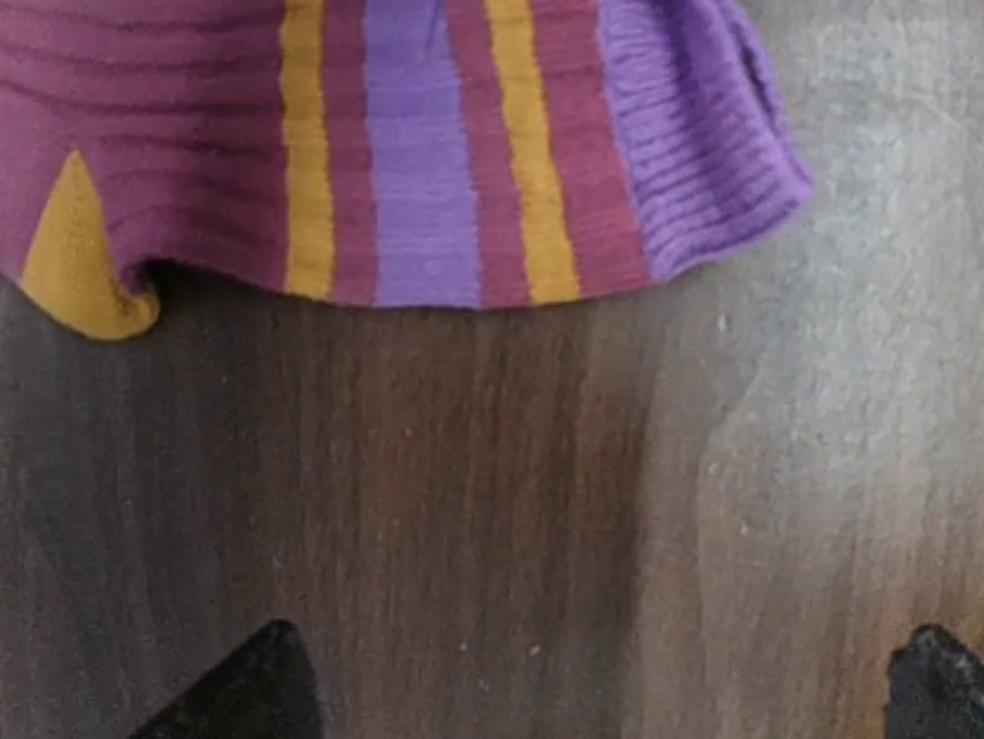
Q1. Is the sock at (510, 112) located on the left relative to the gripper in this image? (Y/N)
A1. Y

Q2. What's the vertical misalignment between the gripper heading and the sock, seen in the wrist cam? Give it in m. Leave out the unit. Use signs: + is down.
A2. -0.048

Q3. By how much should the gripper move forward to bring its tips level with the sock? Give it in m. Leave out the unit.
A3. 0.101

